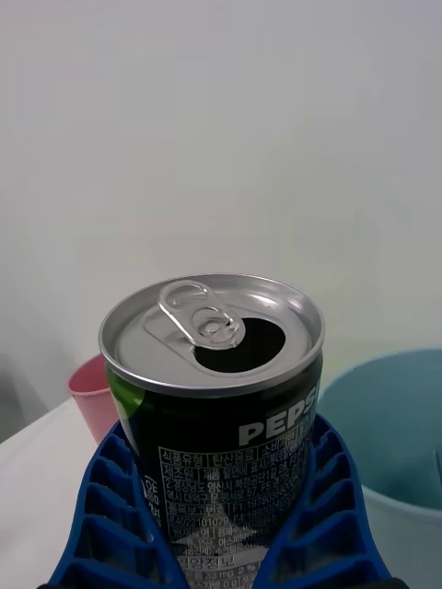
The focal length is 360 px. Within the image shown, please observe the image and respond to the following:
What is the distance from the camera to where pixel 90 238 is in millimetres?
708

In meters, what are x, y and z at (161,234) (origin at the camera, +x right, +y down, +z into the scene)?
(-0.090, -0.102, 0.585)

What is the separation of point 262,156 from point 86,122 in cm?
33.1

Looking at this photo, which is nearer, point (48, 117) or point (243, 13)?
point (243, 13)

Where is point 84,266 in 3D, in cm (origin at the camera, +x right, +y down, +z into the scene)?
(-28.0, -6.5, 76.3)

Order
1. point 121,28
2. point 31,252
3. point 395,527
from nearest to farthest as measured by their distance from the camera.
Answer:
1. point 395,527
2. point 121,28
3. point 31,252

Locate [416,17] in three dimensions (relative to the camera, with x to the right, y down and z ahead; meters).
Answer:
(0.171, -0.241, 0.308)

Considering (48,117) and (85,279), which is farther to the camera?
(85,279)

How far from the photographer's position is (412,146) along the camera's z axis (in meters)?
0.340

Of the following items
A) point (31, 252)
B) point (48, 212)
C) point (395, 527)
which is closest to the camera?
point (395, 527)

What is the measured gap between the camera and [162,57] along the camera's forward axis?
18.13 inches

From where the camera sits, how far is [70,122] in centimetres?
60.7

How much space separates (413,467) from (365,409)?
0.077 meters

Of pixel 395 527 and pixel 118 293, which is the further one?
pixel 118 293

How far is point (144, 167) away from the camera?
55.2 centimetres

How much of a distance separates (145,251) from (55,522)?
45.5 centimetres

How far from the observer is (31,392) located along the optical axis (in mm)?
1281

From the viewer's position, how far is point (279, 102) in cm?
39.7

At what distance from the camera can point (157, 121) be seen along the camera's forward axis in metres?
0.503

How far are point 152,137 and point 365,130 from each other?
297mm

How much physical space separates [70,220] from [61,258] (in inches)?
4.66

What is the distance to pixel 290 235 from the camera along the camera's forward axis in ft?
1.477

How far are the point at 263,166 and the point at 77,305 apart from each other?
0.586 meters
